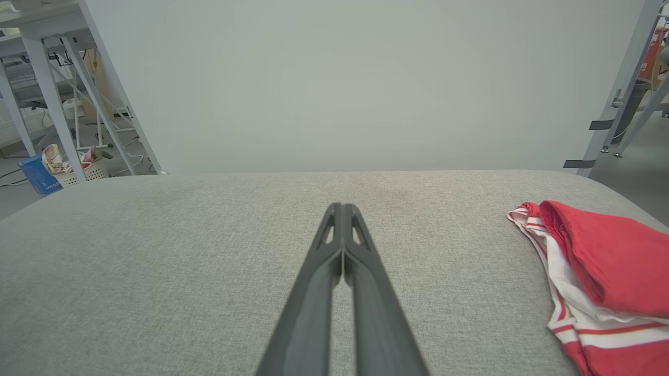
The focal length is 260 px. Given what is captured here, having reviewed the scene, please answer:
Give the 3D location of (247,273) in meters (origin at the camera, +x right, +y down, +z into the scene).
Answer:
(-0.088, 0.089, 0.265)

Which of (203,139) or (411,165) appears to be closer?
(411,165)

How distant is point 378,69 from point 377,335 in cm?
57.9

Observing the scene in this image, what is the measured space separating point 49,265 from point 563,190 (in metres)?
0.705

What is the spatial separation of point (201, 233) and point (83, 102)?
284.4 cm

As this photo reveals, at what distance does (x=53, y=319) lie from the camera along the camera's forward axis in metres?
0.240

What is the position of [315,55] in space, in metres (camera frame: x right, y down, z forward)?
(-0.036, -0.293, 0.564)

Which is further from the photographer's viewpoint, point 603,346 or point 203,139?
point 203,139

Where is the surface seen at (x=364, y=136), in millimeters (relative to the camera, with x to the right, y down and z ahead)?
(80, -128, 637)

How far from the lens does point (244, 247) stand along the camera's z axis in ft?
0.979

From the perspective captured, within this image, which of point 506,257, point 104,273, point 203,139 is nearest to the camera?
point 506,257

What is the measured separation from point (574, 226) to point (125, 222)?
54.5cm

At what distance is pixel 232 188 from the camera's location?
1.435 feet

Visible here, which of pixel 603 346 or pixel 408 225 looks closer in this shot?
pixel 603 346

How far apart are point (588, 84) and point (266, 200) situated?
2.165 ft

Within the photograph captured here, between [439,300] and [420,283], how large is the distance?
0.021 metres

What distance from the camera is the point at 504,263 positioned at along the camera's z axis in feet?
0.822

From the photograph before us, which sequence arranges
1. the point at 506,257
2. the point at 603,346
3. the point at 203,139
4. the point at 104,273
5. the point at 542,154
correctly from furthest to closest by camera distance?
the point at 203,139
the point at 542,154
the point at 104,273
the point at 506,257
the point at 603,346

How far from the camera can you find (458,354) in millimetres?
186

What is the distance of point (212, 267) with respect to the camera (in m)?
0.277

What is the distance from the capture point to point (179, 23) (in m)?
0.586

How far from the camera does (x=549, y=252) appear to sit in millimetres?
237

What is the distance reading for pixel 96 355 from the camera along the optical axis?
20.9 cm
